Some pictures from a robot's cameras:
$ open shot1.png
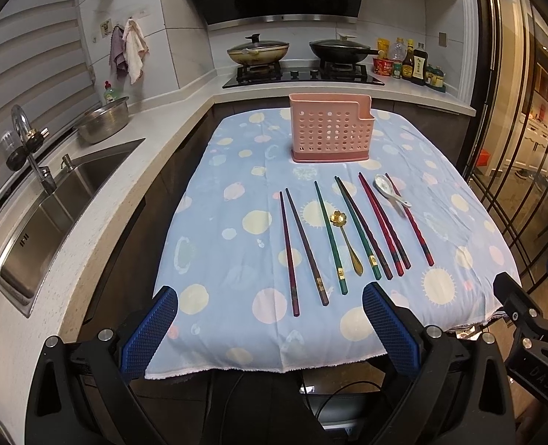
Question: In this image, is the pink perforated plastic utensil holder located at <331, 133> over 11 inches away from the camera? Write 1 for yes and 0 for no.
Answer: 1

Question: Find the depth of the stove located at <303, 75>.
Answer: about 37.4 inches

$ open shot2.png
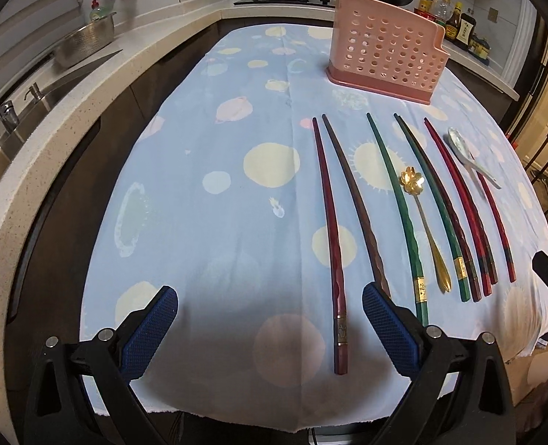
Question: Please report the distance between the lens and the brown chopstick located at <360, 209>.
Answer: about 6.9 inches

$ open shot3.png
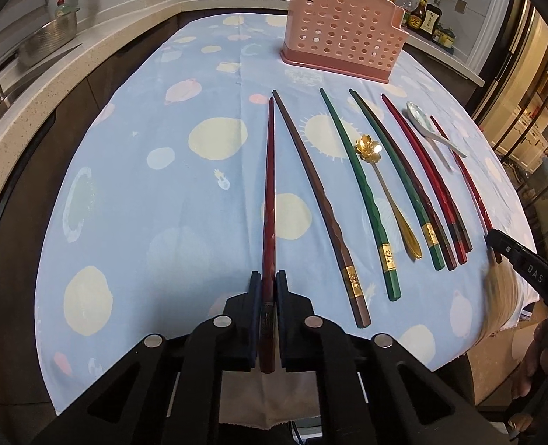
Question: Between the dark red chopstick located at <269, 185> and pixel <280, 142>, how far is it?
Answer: about 1.9 inches

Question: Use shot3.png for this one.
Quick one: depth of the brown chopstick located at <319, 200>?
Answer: about 6.3 inches

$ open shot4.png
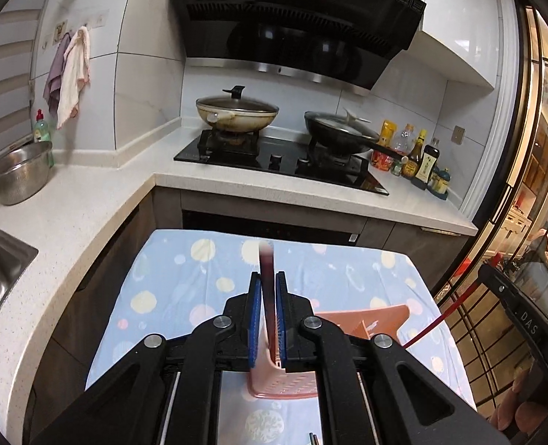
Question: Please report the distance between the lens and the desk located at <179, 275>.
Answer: about 15.1 inches

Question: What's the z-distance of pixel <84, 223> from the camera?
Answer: about 13.7 inches

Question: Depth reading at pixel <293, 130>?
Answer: about 42.5 inches

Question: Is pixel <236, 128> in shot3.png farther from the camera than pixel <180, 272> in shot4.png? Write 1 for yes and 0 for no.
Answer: 0

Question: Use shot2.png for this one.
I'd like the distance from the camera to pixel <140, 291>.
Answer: about 5.5 inches

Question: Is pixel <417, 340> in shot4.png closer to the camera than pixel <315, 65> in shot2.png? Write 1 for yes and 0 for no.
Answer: 1

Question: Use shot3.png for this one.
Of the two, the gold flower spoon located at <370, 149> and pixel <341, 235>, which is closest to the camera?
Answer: pixel <341, 235>

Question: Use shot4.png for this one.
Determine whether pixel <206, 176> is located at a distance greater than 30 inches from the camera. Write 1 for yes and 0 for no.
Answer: 0

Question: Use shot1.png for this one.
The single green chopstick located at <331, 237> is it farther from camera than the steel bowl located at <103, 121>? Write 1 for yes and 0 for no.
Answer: 0

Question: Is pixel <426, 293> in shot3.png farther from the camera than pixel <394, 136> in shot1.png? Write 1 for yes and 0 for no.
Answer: 0

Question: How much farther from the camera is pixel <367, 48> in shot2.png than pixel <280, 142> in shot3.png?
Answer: 1.4 inches

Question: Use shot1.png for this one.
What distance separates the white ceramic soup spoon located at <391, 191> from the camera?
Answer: about 15.7 inches

